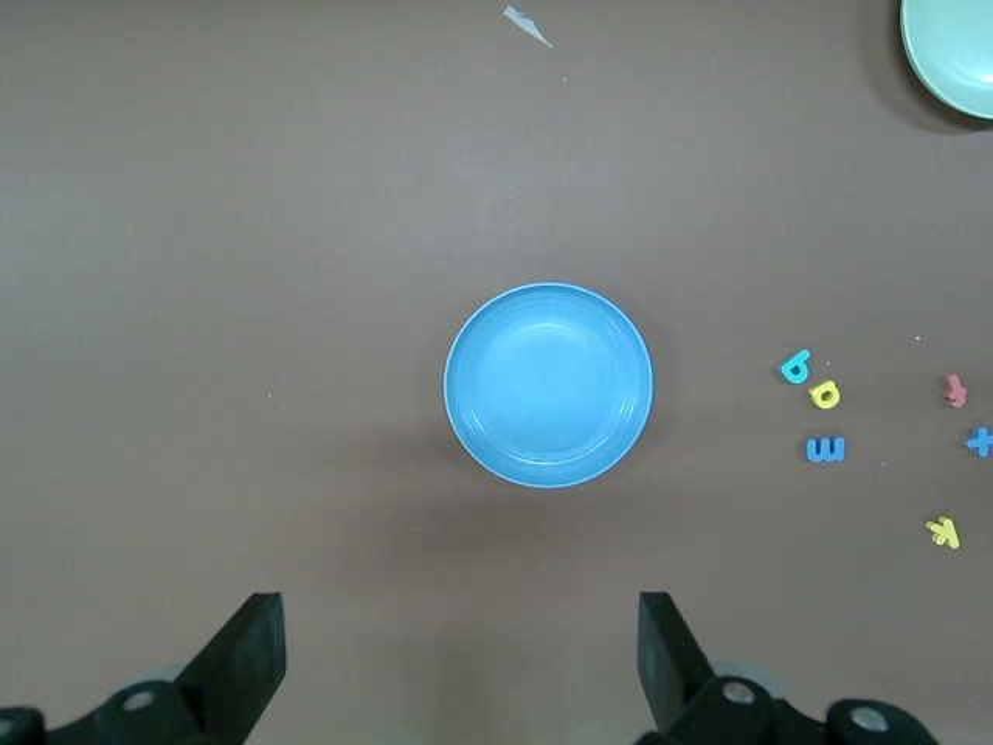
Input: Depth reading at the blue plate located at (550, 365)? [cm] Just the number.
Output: 58.7
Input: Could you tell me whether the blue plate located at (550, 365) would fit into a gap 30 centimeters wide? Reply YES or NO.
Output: YES
